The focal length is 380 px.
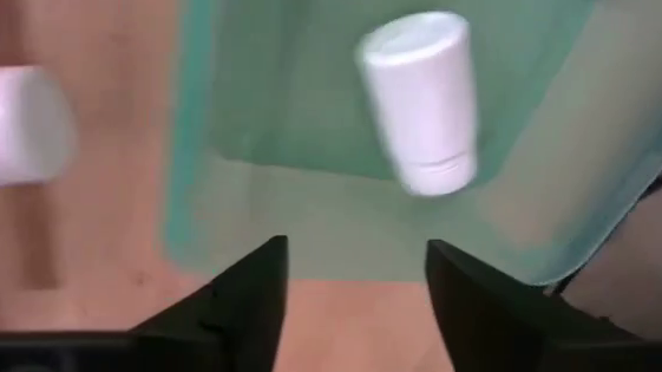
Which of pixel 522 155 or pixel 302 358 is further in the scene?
pixel 302 358

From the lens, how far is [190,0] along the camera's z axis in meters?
0.15

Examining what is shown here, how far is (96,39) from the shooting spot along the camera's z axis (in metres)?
0.15

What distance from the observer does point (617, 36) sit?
0.20 metres

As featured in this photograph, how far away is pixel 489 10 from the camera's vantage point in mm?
173

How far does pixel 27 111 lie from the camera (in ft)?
0.40

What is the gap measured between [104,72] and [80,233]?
0.284 ft

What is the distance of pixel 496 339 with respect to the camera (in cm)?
7.1

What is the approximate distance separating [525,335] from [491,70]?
0.16m

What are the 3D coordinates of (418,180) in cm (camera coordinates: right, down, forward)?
(4.4, -0.3, 19.4)

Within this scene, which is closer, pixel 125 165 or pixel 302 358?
pixel 125 165

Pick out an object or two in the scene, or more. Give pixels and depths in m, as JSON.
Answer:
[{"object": "white pill bottle", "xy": [421, 100], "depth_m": 0.162}]

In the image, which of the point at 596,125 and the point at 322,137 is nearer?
the point at 322,137

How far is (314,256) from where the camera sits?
23.6 cm

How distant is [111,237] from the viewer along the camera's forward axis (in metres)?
0.20

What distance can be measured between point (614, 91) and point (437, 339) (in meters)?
0.23

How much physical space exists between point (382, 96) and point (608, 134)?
0.529 ft

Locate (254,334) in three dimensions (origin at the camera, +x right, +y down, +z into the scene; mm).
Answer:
(-14, 28, 70)
